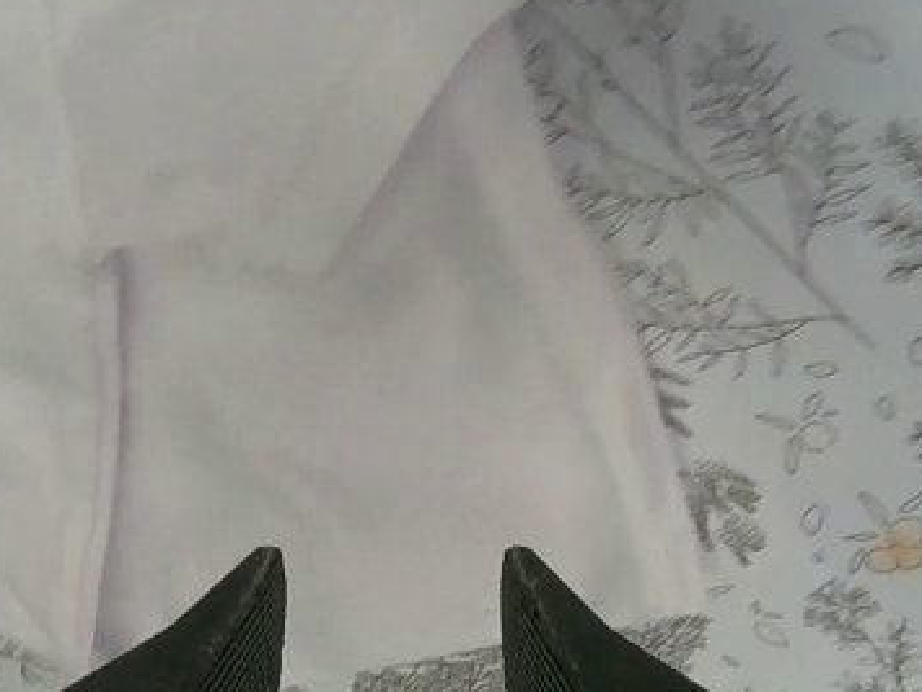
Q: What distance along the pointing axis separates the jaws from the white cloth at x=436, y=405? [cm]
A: 8.5 cm.
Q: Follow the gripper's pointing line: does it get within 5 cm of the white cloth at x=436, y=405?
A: No.
